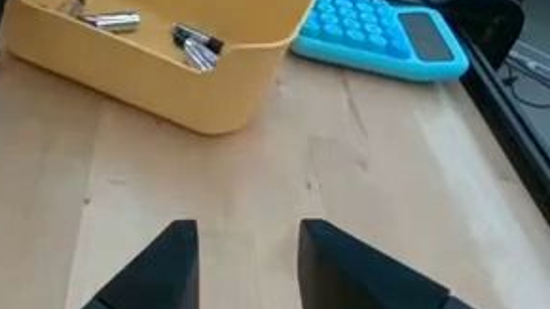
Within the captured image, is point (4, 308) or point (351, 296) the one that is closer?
point (351, 296)

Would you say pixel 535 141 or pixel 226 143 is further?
pixel 535 141

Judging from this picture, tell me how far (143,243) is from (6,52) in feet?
0.605

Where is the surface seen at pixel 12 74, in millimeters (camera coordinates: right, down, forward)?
(-172, -52, 380)

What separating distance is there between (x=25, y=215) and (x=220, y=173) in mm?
120

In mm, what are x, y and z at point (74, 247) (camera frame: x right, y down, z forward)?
(-99, 46, 293)

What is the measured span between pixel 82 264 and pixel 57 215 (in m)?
0.034

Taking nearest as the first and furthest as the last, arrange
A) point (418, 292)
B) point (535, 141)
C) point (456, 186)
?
1. point (418, 292)
2. point (456, 186)
3. point (535, 141)

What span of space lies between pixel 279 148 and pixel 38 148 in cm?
15.5

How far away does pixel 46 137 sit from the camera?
34.6 centimetres

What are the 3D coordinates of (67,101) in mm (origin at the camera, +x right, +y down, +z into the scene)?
(-133, -34, 376)

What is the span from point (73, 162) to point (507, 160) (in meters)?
0.320

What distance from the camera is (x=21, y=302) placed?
0.856ft

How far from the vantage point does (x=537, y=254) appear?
1.329 ft

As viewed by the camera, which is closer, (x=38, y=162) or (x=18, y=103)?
(x=38, y=162)

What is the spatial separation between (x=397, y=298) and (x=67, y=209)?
26.4 cm

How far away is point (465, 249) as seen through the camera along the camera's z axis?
1.272ft

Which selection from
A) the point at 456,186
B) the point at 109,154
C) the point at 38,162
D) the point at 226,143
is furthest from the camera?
the point at 456,186

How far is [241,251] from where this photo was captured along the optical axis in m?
0.329

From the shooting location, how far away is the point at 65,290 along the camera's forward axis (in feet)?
0.896

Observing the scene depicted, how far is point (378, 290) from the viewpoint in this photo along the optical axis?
0.079 metres

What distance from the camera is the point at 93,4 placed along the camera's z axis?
47.1 centimetres

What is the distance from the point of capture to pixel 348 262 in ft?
0.290
